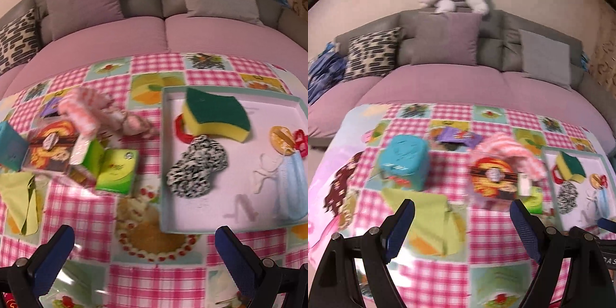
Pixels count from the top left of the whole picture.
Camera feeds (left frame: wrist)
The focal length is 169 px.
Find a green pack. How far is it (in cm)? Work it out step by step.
Position in the image: (117, 173)
Edges: (100, 166), (135, 174)
Span in the image = √((135 - 100)² + (174 - 166)²) = 36 px
True span ≈ 5.0 cm
Depth = focal length × true span / span in the image = 169 × 5.0 / 36 = 23.5 cm
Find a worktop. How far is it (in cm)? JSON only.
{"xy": [157, 288], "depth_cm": 17.6}
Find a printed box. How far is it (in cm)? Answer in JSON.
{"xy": [49, 151], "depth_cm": 21.0}
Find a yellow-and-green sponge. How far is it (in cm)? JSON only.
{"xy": [217, 115], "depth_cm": 19.7}
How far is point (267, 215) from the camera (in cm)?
17.8
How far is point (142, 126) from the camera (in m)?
0.237
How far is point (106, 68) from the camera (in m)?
0.361
